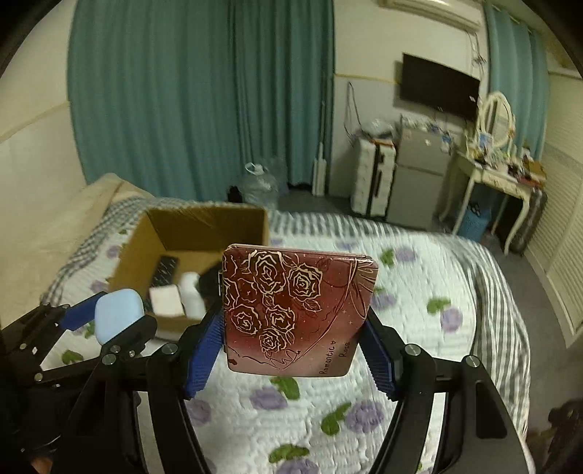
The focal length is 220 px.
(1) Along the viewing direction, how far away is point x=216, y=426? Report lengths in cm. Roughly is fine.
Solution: 21 centimeters
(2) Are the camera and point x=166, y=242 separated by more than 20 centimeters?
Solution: Yes
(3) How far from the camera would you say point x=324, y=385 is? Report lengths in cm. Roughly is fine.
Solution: 23 centimeters
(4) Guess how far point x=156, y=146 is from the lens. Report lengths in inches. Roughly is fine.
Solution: 44 inches
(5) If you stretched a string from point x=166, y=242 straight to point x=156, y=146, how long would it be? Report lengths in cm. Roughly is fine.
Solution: 111 centimeters
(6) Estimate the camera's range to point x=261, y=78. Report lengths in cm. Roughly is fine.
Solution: 165 centimeters
